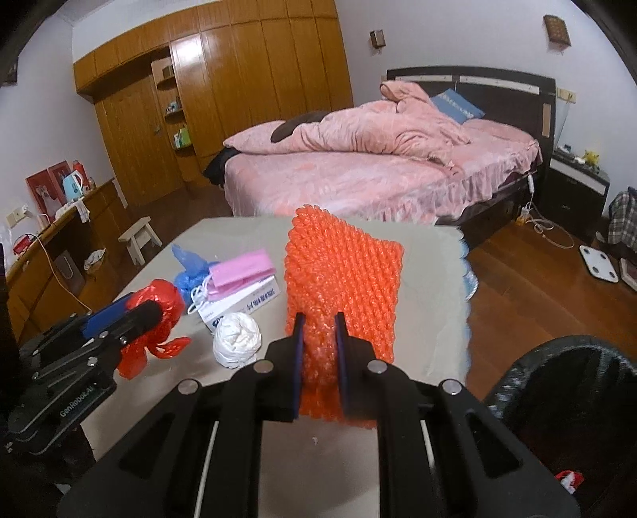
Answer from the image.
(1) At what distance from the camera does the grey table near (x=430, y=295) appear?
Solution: 26.7 centimeters.
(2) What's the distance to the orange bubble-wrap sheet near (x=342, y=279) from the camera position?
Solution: 14.7 centimeters.
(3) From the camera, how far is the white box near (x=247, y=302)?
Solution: 27.8 centimeters.
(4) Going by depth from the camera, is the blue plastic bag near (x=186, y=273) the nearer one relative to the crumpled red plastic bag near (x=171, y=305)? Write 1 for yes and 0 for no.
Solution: 0
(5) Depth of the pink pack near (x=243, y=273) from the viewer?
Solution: 27.3 centimeters.
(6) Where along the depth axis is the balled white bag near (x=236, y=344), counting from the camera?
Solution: 22.3 centimeters.
